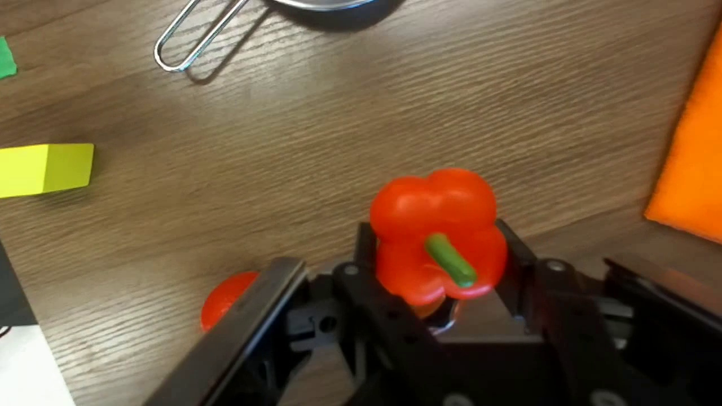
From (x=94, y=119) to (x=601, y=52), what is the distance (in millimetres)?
328

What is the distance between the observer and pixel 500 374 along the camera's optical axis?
0.286 feet

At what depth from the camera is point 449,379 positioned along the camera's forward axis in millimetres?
75

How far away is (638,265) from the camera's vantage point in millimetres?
124

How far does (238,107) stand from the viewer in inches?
10.66

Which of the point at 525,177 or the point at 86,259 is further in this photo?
the point at 86,259

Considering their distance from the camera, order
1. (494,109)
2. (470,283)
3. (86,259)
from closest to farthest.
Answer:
(470,283) < (494,109) < (86,259)

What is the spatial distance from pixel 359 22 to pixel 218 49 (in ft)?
0.301

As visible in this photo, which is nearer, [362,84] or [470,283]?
[470,283]

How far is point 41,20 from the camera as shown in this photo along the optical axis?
0.875 ft

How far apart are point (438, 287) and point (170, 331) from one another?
23.4 centimetres

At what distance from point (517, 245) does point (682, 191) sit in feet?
0.598

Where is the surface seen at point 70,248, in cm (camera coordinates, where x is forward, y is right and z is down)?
(28.9, -20.3, 3.1)

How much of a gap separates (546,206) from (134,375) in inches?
12.38

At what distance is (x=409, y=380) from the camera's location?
0.075 meters

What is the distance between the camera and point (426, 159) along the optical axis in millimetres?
270

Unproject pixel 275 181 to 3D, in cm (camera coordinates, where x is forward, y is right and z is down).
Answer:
(27.7, -5.8, -1.5)

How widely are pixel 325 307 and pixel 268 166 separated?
176 millimetres

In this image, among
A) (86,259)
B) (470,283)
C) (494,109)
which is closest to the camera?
(470,283)

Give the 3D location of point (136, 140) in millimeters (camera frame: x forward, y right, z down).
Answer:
(276, -151, -43)

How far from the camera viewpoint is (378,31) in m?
0.260

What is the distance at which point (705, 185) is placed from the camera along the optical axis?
250 millimetres
